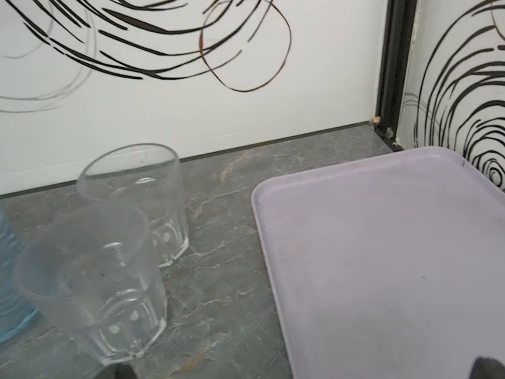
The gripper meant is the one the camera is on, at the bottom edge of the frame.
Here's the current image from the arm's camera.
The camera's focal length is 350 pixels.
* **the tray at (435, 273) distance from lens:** 0.321 metres
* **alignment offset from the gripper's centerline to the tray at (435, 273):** Right by 0.126 metres, then down by 0.131 metres
